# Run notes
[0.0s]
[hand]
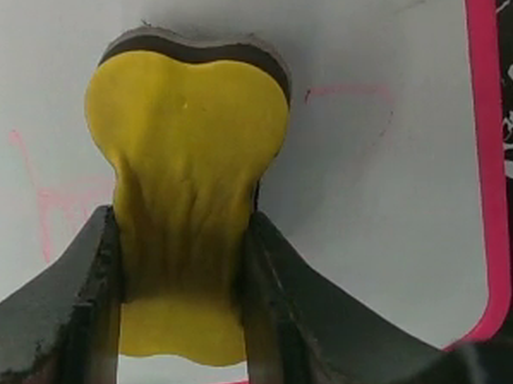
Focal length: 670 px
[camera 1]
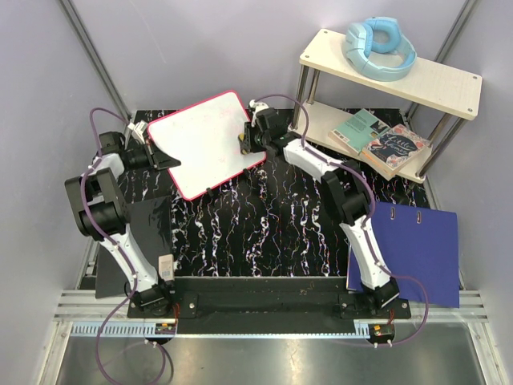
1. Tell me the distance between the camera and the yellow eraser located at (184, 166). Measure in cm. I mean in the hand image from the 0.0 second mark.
Close to 11.7 cm.
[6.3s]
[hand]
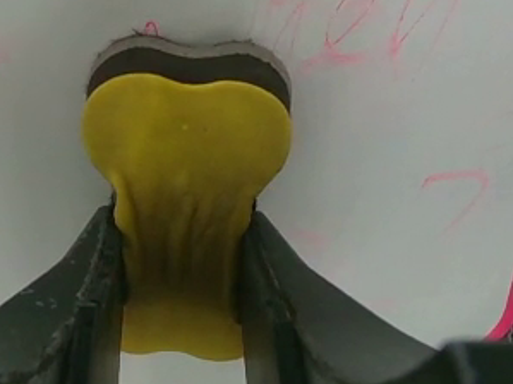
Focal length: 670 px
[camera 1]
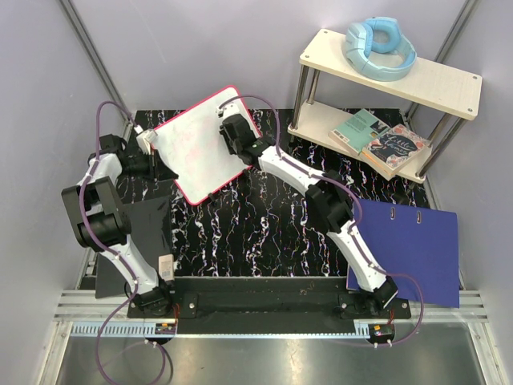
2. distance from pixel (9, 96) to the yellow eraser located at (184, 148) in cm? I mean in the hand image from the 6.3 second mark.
The distance is about 5.0 cm.
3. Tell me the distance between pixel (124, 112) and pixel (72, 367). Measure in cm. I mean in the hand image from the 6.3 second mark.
I get 5.4 cm.
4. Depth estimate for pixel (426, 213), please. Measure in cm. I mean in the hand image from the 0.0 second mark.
Estimated at 17.2 cm.
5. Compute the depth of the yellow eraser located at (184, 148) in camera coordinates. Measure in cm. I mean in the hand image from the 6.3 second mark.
Depth: 12.1 cm.
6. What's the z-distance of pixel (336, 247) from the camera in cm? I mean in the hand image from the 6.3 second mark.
Maybe 18.2 cm.
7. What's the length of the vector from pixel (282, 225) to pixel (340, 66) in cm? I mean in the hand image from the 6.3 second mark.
Straight line: 4.3 cm.
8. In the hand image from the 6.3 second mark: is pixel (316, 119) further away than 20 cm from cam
No.
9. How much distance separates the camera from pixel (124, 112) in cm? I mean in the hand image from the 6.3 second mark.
It's roughly 11.8 cm from the lens.
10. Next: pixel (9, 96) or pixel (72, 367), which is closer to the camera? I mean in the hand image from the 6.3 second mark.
Pixel (72, 367) is closer.
